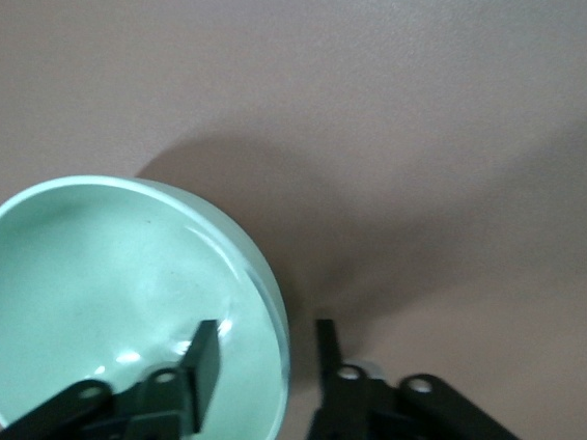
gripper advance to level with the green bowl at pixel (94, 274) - 0.02 meters
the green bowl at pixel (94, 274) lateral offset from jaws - Left by 0.08 meters
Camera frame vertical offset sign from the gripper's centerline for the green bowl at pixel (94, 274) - Up
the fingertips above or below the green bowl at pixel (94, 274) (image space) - Below
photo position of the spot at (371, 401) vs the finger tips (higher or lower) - Lower
